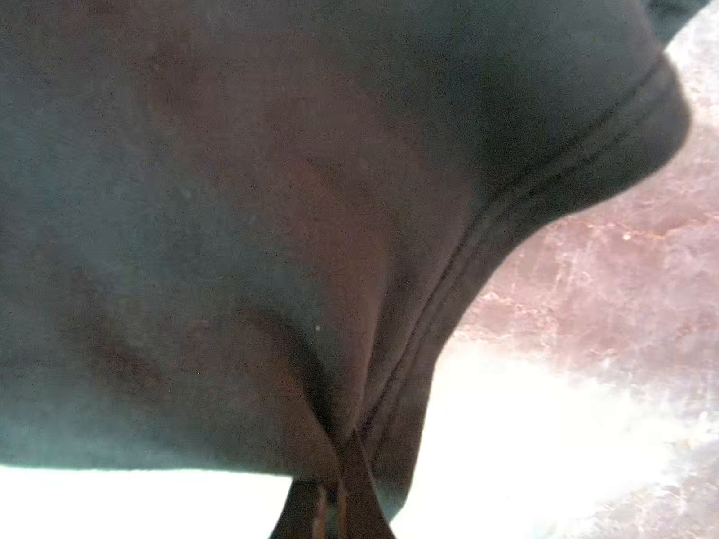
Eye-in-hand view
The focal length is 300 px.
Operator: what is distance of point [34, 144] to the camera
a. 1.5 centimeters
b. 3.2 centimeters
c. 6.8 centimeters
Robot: c
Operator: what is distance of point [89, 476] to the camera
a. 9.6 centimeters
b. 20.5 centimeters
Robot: a
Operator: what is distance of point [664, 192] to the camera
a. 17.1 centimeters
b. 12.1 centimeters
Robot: a
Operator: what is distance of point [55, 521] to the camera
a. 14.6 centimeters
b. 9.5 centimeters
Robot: b
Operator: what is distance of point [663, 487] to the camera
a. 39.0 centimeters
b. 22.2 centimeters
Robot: b
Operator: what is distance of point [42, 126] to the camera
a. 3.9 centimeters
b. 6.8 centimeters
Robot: b
